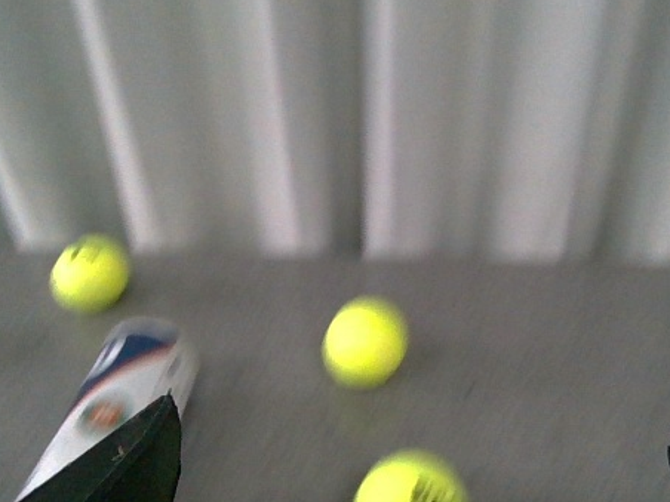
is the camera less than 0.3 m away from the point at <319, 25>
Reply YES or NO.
NO
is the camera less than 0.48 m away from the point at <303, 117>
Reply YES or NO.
NO
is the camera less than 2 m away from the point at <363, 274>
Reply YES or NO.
YES
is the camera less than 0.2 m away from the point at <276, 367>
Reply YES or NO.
NO
